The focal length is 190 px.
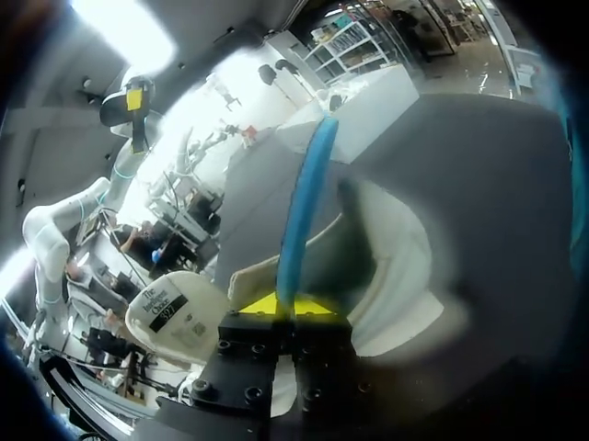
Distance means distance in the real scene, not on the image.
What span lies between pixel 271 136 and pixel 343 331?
4.893ft

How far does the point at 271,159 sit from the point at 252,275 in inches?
29.39

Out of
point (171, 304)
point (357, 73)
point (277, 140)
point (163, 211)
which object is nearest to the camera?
point (171, 304)

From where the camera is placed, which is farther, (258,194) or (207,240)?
(207,240)

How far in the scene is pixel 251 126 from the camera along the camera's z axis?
3673 mm

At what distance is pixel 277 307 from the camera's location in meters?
0.096

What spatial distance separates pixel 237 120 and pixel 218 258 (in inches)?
169.30

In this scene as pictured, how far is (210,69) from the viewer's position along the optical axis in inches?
124.89

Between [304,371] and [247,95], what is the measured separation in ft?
15.850

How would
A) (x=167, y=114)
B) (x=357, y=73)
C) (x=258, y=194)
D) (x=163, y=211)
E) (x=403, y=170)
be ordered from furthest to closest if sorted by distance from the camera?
(x=167, y=114), (x=357, y=73), (x=163, y=211), (x=258, y=194), (x=403, y=170)

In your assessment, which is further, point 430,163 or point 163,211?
point 163,211

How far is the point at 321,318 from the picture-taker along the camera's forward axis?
0.273ft

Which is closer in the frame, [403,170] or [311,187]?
[311,187]

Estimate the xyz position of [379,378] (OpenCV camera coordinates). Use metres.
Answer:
(0.072, 0.123, 0.104)

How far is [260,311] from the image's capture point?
0.292 feet

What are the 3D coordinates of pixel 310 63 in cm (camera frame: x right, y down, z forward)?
(56.0, -402.8, 367.7)

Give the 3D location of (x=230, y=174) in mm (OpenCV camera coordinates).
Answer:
(-477, -401, 1519)

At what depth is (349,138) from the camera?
324 mm

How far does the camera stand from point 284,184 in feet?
1.654

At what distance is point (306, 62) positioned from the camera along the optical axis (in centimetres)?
365.2

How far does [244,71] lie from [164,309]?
500.9 cm

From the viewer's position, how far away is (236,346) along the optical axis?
6.7 centimetres
